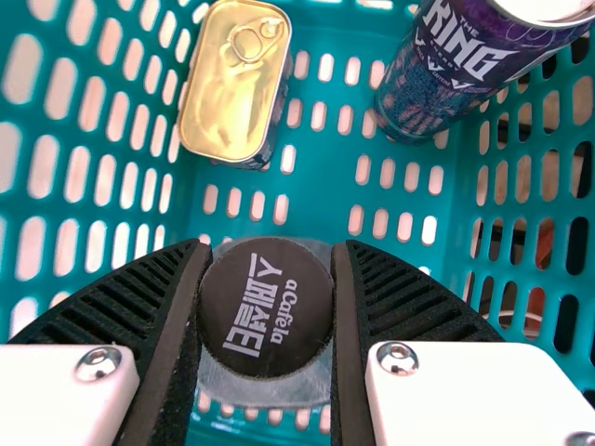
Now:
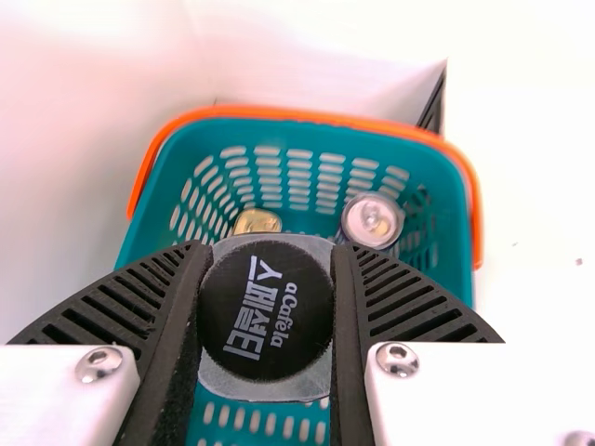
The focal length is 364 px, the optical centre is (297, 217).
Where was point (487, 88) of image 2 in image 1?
out of view
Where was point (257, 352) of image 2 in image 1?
moved
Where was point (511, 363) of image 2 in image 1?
on the gripper
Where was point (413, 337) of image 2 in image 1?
on the gripper
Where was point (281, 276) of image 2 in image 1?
moved
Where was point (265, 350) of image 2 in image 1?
moved
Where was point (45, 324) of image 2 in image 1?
on the gripper
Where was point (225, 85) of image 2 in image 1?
out of view
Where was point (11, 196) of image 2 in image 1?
out of view
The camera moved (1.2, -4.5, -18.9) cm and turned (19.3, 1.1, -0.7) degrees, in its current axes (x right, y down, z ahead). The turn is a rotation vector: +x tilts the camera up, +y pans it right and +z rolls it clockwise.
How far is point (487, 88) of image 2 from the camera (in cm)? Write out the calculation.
Match in image 1: out of view, so can't triangulate
Estimated depth ≈ 39.2 cm
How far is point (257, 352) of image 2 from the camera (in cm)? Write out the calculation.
Match in image 1: it moved, so can't triangulate
Estimated depth ≈ 9.5 cm
